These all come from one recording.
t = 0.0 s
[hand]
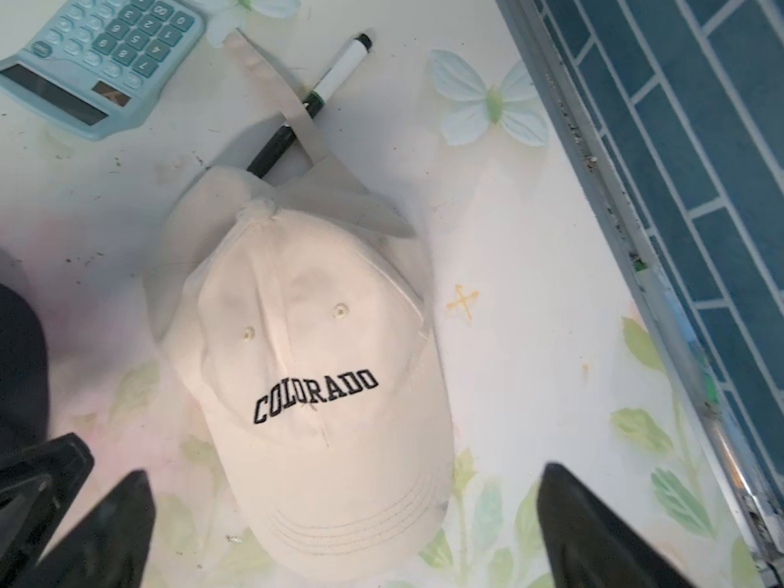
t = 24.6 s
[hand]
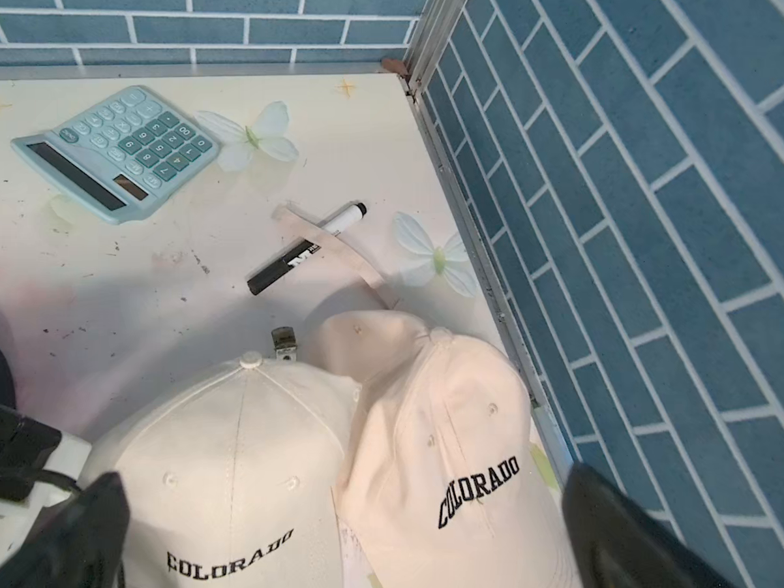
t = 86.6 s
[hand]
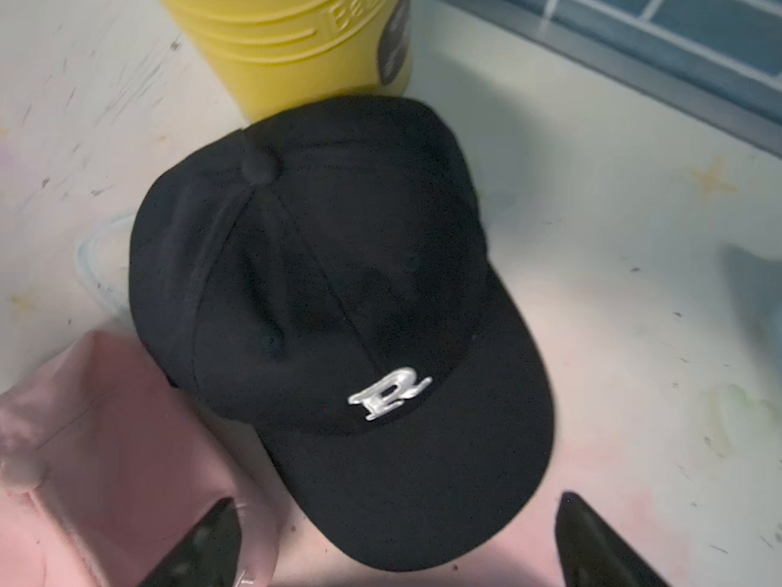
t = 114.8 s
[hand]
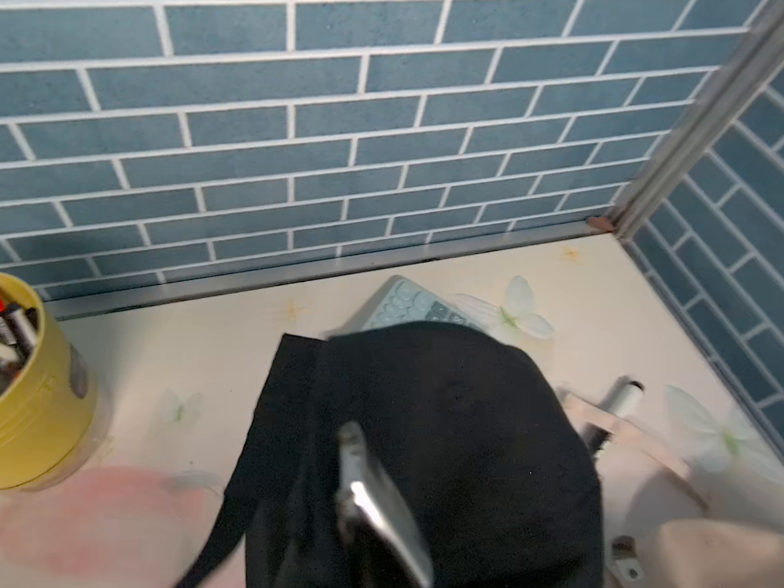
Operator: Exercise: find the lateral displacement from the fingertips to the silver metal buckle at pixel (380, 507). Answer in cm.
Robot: About 0.8 centimeters to the right.
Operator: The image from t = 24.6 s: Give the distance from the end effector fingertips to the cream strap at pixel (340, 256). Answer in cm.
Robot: 36.6 centimeters, roughly.
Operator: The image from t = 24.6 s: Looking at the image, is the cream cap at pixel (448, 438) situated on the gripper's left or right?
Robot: Right, I think.
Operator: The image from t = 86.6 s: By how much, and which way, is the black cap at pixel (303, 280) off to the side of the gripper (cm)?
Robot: Maybe 3.6 centimeters to the left.
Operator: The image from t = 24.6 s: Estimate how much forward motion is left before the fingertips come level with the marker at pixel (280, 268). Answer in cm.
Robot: About 31.0 centimeters, forward only.
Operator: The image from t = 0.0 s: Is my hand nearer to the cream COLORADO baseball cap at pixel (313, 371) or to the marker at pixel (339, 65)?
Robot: The cream COLORADO baseball cap is nearer.
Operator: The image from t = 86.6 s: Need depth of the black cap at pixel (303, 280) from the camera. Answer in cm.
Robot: It's 17.3 centimeters away.
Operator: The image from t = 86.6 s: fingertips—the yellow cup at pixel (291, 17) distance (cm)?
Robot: That's about 15.7 centimeters.
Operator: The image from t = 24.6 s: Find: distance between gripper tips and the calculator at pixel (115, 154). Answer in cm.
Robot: Close to 41.3 centimeters.
